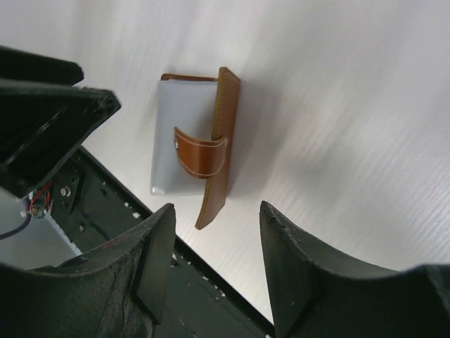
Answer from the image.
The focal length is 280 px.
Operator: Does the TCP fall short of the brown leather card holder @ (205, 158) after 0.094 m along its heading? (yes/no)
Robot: no
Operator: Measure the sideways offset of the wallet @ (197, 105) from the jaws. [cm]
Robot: left by 1.8 cm
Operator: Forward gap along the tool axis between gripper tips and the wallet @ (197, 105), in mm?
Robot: about 108 mm
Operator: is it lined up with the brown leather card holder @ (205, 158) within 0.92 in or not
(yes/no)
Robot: yes
